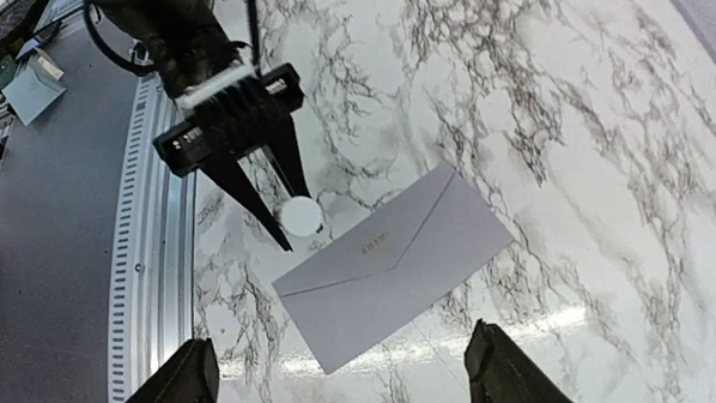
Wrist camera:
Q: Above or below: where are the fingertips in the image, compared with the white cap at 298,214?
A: below
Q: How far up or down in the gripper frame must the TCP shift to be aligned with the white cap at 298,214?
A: down 2.9cm
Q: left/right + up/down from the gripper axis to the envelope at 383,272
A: right 5.3cm, down 18.3cm
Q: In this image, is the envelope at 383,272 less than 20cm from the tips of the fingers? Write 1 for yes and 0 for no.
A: 0
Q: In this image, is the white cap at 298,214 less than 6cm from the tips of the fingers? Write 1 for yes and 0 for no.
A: 0
